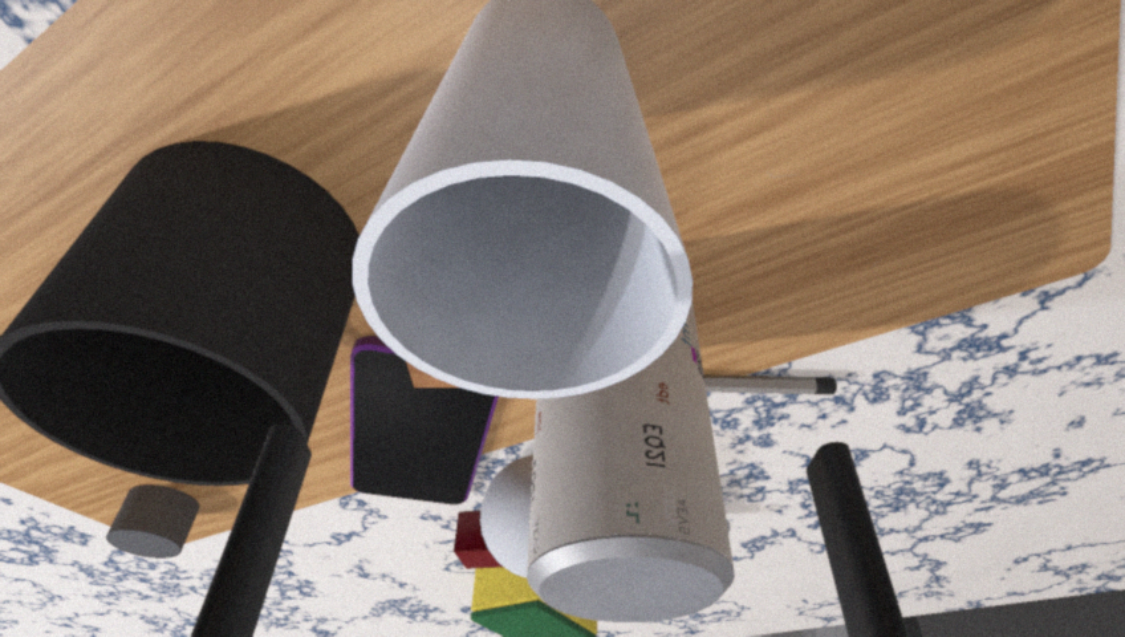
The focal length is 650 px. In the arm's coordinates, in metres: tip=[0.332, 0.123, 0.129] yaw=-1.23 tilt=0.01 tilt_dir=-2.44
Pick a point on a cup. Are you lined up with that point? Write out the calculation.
Cup: pixel (522, 242)
Going straight down, the gripper lands at: (567, 123)
Offset right in the image ≈ -0.011 m
Offset up in the image ≈ -0.008 m
Image right, in the arm's axes = (cos(yaw), sin(yaw)) = (cos(-1.23), sin(-1.23)) = (0.334, -0.942)
Image up, in the arm's axes = (-sin(yaw), cos(yaw)) = (0.942, 0.334)
Move = offset right × image right + offset up × image up = -0.011 × (0.334, -0.942) + (-0.008) × (0.942, 0.334) = (-0.011, 0.008) m
New position = tip + move = (0.332, 0.123) + (-0.011, 0.008) = (0.321, 0.131) m
Distance to move = √((-0.011)² + 0.008²) = 0.014 m
Lined up (within 0.02 m)? 0.014 < 0.02, so yes
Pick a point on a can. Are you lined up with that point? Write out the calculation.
Can: pixel (630, 495)
Going straight down, the gripper lands at: (567, 123)
Offset right in the image ≈ 0.022 m
Offset up in the image ≈ -0.061 m
Image right, in the arm's axes = (cos(yaw), sin(yaw)) = (cos(-1.23), sin(-1.23)) = (0.334, -0.942)
Image up, in the arm's axes = (-sin(yaw), cos(yaw)) = (0.942, 0.334)
Move = offset right × image right + offset up × image up = 0.022 × (0.334, -0.942) + (-0.061) × (0.942, 0.334) = (-0.050, -0.041) m
New position = tip + move = (0.332, 0.123) + (-0.050, -0.041) = (0.282, 0.082) m
Distance to move = √((-0.050)² + (-0.041)²) = 0.065 m
Lined up (within 0.02 m)? 0.065 ≥ 0.02, so no
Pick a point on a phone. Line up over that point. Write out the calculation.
Phone: pixel (411, 430)
Going straight down, the gripper lands at: (567, 123)
Offset right in the image ≈ -0.078 m
Offset up in the image ≈ -0.184 m
Image right, in the arm's axes = (cos(yaw), sin(yaw)) = (cos(-1.23), sin(-1.23)) = (0.334, -0.942)
Image up, in the arm's axes = (-sin(yaw), cos(yaw)) = (0.942, 0.334)
Move = offset right × image right + offset up × image up = -0.078 × (0.334, -0.942) + (-0.184) × (0.942, 0.334) = (-0.199, 0.012) m
New position = tip + move = (0.332, 0.123) + (-0.199, 0.012) = (0.133, 0.135) m
Distance to move = √((-0.199)² + 0.012²) = 0.199 m
Lined up before moving (within 0.02 m)? 0.199 ≥ 0.02, so no
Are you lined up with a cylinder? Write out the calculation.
Cylinder: pixel (153, 522)
Going straight down, the gripper lands at: (567, 123)
Offset right in the image ≈ -0.249 m
Offset up in the image ≈ -0.275 m
Image right, in the arm's axes = (cos(yaw), sin(yaw)) = (cos(-1.23), sin(-1.23)) = (0.334, -0.942)
Image up, in the arm's axes = (-sin(yaw), cos(yaw)) = (0.942, 0.334)
Move = offset right × image right + offset up × image up = -0.249 × (0.334, -0.942) + (-0.275) × (0.942, 0.334) = (-0.342, 0.143) m
New position = tip + move = (0.332, 0.123) + (-0.342, 0.143) = (-0.010, 0.266) m
Distance to move = √((-0.342)² + 0.143²) = 0.371 m
Lined up (within 0.02 m)? 0.371 ≥ 0.02, so no
